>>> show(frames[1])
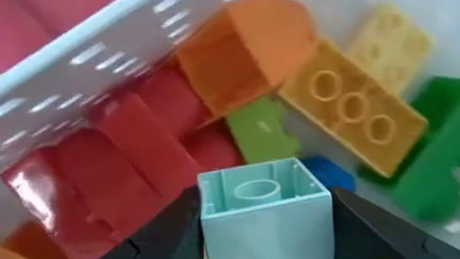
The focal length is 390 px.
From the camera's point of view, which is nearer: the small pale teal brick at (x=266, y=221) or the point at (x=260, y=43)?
The small pale teal brick at (x=266, y=221).
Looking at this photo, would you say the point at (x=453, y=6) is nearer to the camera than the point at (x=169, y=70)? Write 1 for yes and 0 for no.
0
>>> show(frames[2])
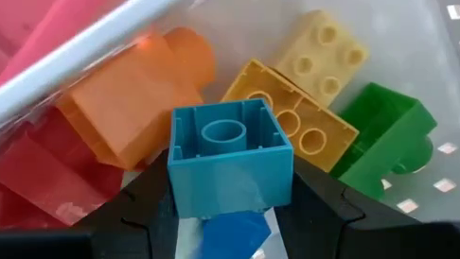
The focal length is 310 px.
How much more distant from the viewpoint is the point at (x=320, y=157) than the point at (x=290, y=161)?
0.070 m.
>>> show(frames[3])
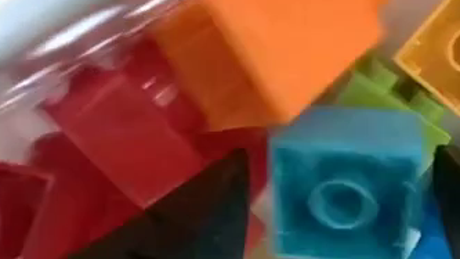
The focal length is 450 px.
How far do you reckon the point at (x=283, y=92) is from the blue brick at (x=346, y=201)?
0.030 m.
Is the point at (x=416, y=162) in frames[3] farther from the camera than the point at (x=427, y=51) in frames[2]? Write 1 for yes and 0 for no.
0
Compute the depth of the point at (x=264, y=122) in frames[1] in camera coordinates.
0.162 m.
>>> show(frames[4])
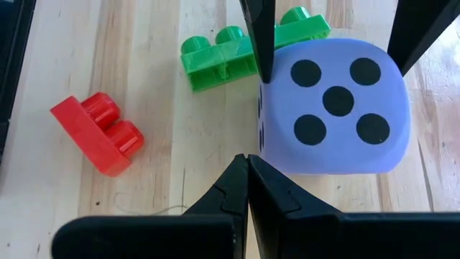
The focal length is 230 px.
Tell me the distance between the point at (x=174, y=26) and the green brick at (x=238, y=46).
0.078 m.
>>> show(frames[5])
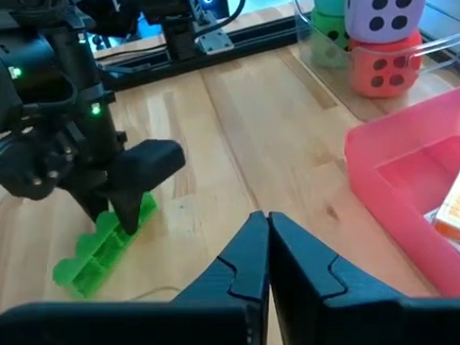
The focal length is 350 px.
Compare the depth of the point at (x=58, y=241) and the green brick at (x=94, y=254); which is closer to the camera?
The green brick at (x=94, y=254).
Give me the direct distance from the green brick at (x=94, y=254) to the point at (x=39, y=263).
0.082 m.
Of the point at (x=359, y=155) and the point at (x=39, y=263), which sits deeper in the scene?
The point at (x=39, y=263).
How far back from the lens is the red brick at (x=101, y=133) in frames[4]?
0.170 m.
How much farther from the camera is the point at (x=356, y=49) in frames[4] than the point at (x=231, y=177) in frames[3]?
0.045 m.
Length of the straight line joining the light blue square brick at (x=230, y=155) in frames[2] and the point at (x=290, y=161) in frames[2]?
0.016 m.
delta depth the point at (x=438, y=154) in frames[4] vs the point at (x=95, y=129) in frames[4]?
0.038 m.
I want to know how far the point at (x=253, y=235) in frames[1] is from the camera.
0.092 m.
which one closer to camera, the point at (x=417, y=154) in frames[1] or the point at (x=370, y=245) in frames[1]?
The point at (x=370, y=245) in frames[1].
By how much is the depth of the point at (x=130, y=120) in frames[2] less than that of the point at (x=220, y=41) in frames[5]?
0.525 m.
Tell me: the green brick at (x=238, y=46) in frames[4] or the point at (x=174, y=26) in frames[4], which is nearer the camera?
The green brick at (x=238, y=46) in frames[4].
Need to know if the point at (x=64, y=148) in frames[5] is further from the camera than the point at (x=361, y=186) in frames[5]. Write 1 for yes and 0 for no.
0
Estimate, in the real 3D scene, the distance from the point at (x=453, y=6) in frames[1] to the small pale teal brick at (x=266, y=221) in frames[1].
0.172 m.
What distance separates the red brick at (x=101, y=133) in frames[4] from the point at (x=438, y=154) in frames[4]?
0.286 m.
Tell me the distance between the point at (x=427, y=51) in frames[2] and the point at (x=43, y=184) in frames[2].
0.195 m.
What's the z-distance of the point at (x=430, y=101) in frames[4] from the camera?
0.220 m.
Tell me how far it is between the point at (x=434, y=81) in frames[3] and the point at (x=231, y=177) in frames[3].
0.065 m.
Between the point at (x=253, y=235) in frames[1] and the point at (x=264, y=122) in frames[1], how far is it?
0.076 m.
